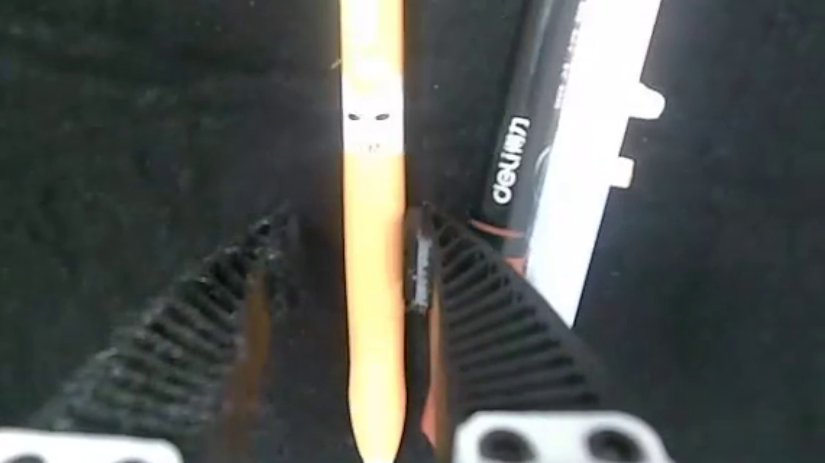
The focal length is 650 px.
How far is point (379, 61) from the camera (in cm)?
12.0
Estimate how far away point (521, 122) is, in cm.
12.4
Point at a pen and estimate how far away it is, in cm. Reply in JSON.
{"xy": [372, 97], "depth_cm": 12.1}
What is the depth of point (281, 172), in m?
0.133
